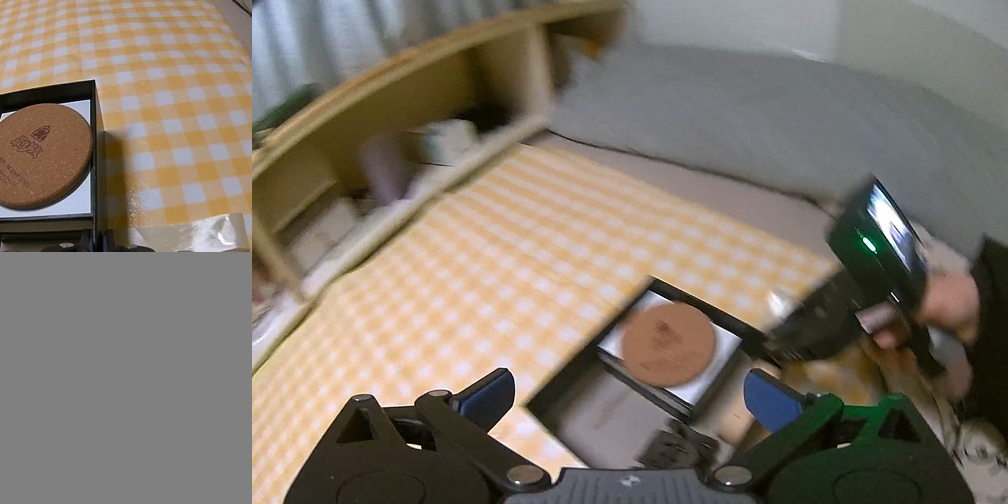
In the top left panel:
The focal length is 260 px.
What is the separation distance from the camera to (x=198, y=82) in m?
0.302

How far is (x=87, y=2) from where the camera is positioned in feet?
1.445

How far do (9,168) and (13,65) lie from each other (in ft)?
0.748

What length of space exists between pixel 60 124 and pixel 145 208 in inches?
3.91

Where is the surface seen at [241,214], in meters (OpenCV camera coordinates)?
(0.098, 0.069, 0.188)

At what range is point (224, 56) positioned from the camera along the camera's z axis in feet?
1.115

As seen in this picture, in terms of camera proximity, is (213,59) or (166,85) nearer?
(166,85)

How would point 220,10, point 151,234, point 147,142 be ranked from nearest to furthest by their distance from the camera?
point 151,234, point 147,142, point 220,10

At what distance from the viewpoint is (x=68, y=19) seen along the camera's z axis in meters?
0.403

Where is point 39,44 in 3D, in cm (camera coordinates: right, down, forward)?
(-13.2, -13.3, 37.2)

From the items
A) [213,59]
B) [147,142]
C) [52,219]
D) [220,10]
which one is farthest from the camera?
[220,10]

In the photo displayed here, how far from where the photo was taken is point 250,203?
0.206m

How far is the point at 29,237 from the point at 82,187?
6.4 cm

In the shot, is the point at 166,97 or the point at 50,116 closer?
the point at 50,116

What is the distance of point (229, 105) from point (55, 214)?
0.224 meters

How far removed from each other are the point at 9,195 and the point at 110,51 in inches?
9.76

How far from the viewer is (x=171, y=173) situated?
9.03 inches

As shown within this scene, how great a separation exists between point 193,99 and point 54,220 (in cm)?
20.3

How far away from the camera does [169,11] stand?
1.362 feet

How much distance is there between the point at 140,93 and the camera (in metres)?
0.293

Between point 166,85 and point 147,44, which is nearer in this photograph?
point 166,85

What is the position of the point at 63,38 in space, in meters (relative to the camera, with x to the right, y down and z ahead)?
(-0.093, -0.139, 0.373)

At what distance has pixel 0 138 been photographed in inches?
7.64
